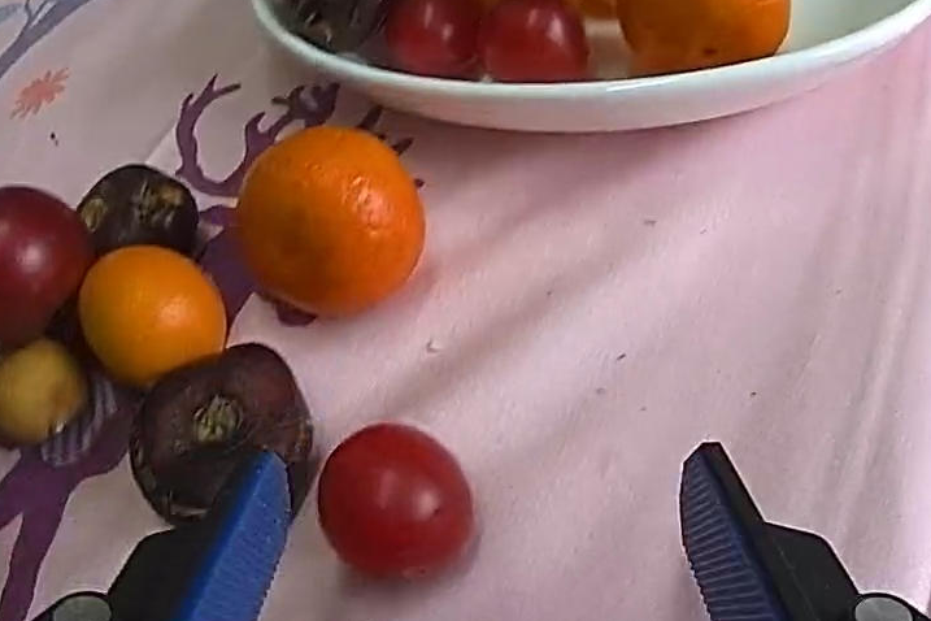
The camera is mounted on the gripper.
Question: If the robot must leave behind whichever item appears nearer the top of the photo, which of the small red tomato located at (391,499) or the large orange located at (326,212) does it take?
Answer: the small red tomato

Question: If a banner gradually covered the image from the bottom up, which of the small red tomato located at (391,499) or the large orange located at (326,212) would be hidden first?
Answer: the small red tomato

